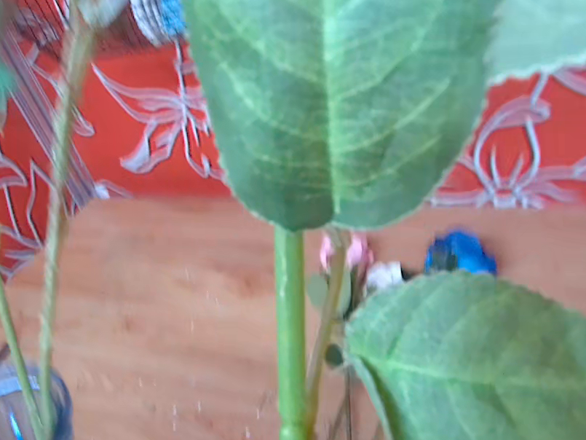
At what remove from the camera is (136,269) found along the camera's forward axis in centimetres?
69.9

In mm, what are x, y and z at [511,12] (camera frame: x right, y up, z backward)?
(28, 25, -63)

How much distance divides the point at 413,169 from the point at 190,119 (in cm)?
71.0

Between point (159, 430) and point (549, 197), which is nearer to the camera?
point (159, 430)

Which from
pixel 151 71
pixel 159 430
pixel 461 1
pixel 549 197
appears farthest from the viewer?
pixel 151 71

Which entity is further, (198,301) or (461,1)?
(198,301)

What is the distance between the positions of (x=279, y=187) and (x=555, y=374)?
0.048 m

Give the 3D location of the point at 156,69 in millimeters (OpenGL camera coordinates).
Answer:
(-199, 204, -714)

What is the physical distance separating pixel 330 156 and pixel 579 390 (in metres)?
0.048

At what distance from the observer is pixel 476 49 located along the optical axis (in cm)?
6.2

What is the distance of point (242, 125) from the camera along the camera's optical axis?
6.9 centimetres

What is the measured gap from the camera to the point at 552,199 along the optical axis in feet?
1.914

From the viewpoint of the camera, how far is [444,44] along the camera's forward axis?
0.062 meters

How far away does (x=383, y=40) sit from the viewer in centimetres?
6.2

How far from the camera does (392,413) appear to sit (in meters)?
0.079

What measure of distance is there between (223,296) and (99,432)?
193 mm

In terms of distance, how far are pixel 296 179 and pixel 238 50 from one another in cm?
1.8

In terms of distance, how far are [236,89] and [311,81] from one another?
10 mm

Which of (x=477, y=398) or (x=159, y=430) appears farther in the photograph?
(x=159, y=430)

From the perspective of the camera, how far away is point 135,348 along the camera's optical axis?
1.886 feet

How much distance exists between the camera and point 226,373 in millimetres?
510

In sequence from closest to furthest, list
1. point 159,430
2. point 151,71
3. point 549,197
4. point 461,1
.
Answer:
point 461,1
point 159,430
point 549,197
point 151,71

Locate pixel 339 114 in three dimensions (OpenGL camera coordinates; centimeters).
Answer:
(0.6, 1.3, -6.6)
